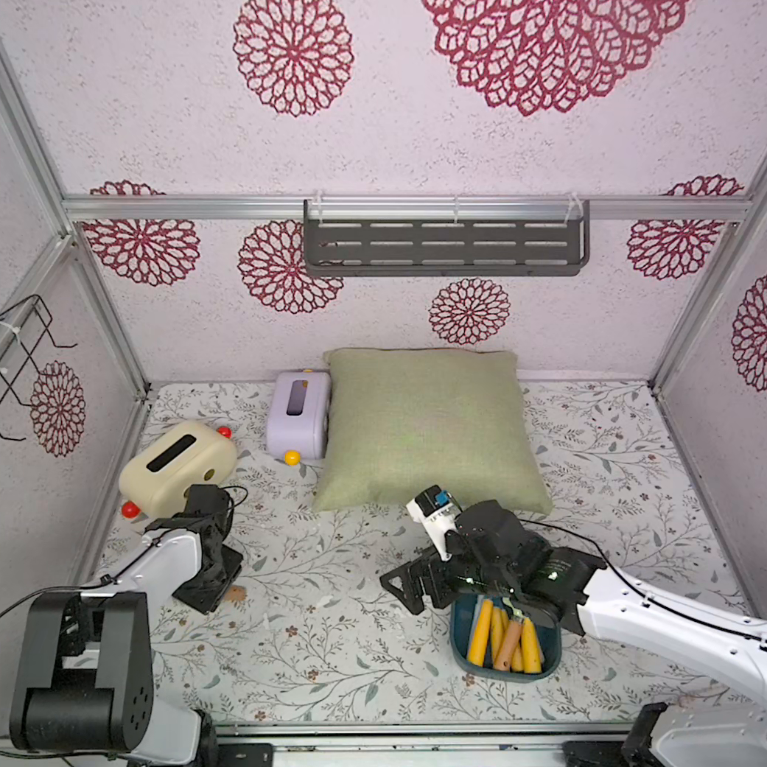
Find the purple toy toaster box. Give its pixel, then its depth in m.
(300, 406), 1.061 m
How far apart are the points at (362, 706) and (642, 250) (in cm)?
95.2
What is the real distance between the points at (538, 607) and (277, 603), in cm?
49.0
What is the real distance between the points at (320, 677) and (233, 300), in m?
0.732
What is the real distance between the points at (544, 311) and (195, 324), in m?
0.736
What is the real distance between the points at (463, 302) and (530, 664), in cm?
69.7
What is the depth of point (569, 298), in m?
1.129
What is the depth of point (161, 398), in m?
1.221
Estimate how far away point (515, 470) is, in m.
0.968
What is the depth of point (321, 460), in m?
1.041
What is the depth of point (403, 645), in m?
0.874
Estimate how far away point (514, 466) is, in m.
0.969
